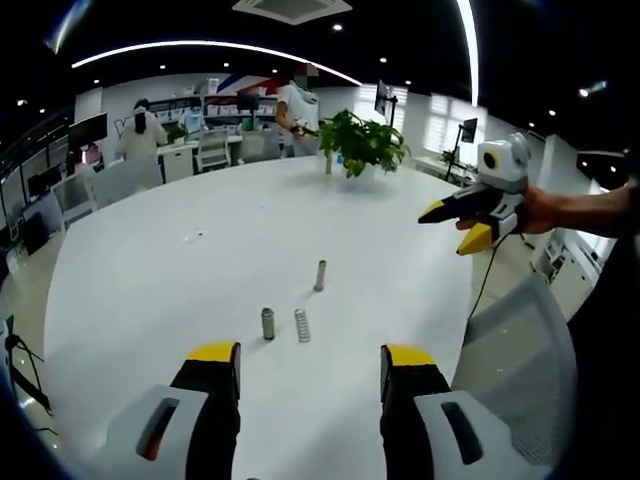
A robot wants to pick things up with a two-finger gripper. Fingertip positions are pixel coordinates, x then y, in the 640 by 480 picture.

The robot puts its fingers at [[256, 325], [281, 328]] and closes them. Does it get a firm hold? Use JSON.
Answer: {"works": true}

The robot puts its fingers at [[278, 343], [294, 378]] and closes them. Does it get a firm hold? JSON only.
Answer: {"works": false, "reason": "misses"}

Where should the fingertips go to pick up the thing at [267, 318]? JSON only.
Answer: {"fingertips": [[253, 327], [282, 322]]}

